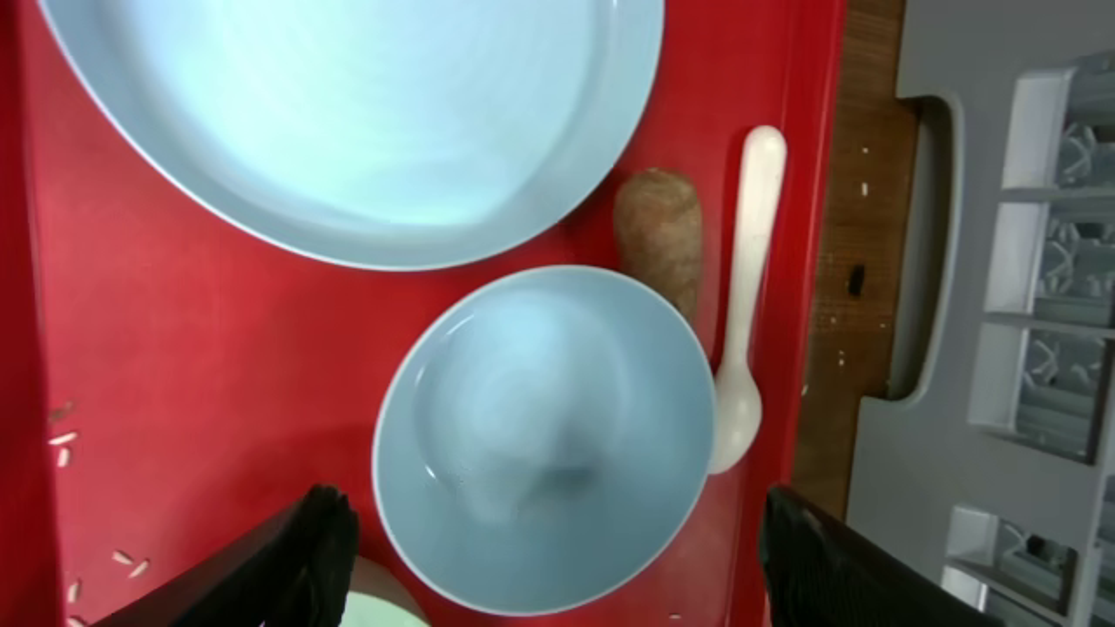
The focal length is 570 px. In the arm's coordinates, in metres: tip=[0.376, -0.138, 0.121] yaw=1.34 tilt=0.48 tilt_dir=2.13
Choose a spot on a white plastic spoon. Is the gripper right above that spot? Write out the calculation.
White plastic spoon: at (763, 147)
Going straight down, the gripper lands at: (443, 373)
Gap right in the picture ~ 0.137 m
Gap up in the picture ~ 0.089 m
Picture right, in the arm's axes = (cos(yaw), sin(yaw)) = (cos(1.34), sin(1.34)) = (0.229, 0.973)
Picture up, in the arm's axes = (-sin(yaw), cos(yaw)) = (-0.973, 0.229)
Move = gap right * picture right + gap up * picture up = 0.137 * (0.229, 0.973) + 0.089 * (-0.973, 0.229) = (-0.055, 0.154) m
New position = tip + move = (0.376, -0.138) + (-0.055, 0.154) = (0.321, 0.016) m
Distance to move = sqrt((-0.055)**2 + 0.154**2) = 0.164 m
Lined up (within 0.02 m)? 0.164 >= 0.02, so no
